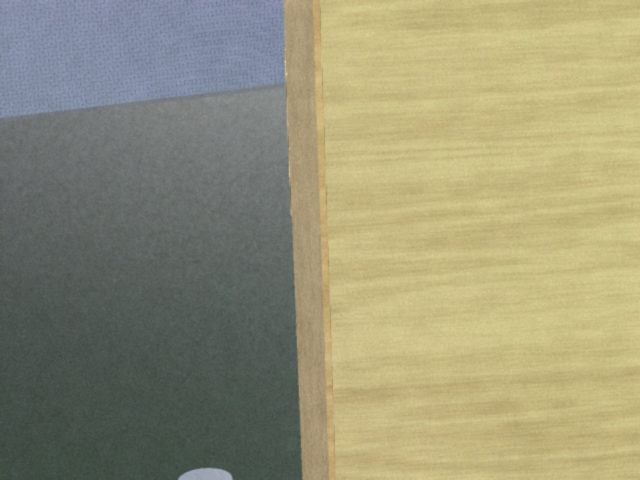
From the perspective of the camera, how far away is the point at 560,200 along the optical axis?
0.964 m

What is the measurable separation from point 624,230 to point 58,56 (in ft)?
11.948

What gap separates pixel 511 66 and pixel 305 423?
0.353 meters

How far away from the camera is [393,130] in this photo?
3.086ft

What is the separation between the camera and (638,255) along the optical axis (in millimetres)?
979

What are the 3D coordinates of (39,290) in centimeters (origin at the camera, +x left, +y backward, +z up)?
(27.4, -158.0, -4.9)

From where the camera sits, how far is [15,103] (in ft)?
14.621

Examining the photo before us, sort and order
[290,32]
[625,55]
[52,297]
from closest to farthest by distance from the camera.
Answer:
[625,55] < [290,32] < [52,297]

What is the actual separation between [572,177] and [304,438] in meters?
0.337

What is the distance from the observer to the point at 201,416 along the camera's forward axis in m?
1.690

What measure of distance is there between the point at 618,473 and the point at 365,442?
163 millimetres

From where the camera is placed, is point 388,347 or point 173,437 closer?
point 388,347

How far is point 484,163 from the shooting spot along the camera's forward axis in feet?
3.124

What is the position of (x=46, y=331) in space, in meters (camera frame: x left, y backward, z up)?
(0.269, -1.594, -0.090)

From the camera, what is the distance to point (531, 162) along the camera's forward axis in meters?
0.955

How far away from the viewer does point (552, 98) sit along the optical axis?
945 mm

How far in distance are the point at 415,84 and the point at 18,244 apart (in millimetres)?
720

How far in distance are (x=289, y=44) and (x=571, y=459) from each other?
0.336 metres

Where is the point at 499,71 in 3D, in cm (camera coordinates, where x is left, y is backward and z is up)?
(-10.4, -93.7, 9.8)

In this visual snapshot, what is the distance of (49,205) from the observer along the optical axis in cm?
156.2

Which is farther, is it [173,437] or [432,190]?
[173,437]

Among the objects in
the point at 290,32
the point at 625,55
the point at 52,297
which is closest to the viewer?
the point at 625,55
